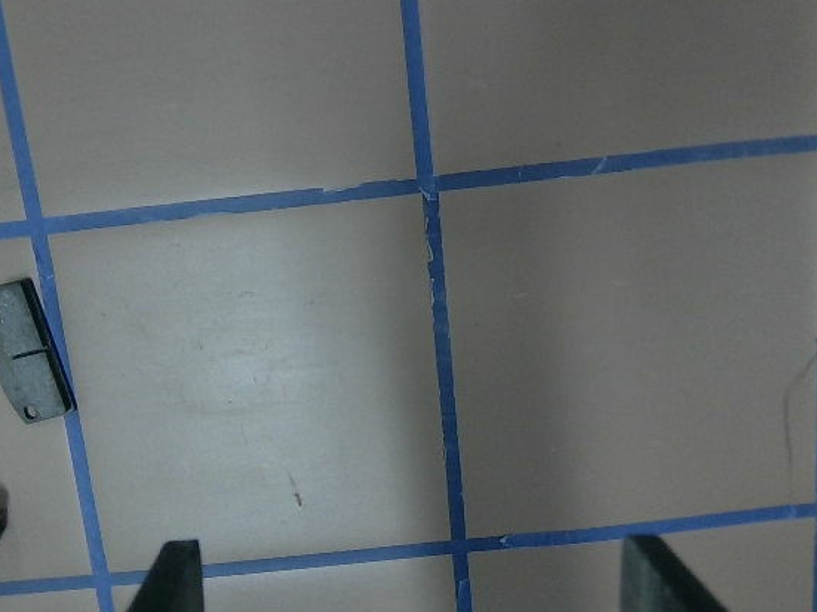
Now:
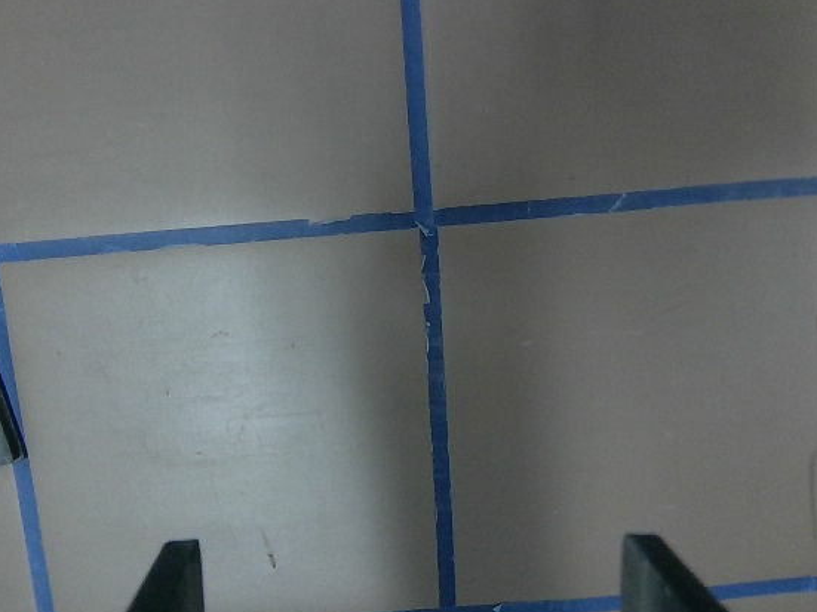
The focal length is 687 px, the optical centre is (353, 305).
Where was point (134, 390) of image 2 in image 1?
[171, 346]
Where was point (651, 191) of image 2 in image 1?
[631, 154]
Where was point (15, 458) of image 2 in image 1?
[66, 410]
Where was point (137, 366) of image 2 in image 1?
[173, 325]
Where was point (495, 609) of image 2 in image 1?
[502, 541]
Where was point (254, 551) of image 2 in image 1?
[281, 491]
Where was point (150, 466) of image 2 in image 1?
[186, 415]
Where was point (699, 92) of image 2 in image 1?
[671, 63]
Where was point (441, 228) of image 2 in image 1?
[441, 193]
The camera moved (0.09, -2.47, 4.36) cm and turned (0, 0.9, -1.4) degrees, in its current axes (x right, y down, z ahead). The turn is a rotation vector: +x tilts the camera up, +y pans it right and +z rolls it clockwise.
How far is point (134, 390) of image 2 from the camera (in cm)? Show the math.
Match in image 1: (171, 346)
Lens distortion: small
With the camera's turn undone = (171, 346) rotated by (0, -0.9, 1.4) degrees = (158, 342)
Disparity in y = 342 - 390 = -48 px
Pixels from centre = 342 - 305 = 37 px
Depth = (focal length · move down - pixels from centre · move ahead) / disparity = (687 · (-2.47) - 37 · 4.36) / (-48) = (-1696.89 - 161.32) / (-48) = -1858.21 / (-48) = 38.7 cm
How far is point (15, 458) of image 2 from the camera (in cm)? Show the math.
Match in image 1: (66, 410)
Lens distortion: small
With the camera's turn undone = (66, 410) rotated by (0, -0.9, 1.4) degrees = (51, 403)
Disparity in y = 403 - 458 = -55 px
Pixels from centre = 403 - 305 = 98 px
Depth = (focal length · move down - pixels from centre · move ahead) / disparity = (687 · (-2.47) - 98 · 4.36) / (-55) = (-1696.89 - 427.28) / (-55) = -2124.17 / (-55) = 38.6 cm
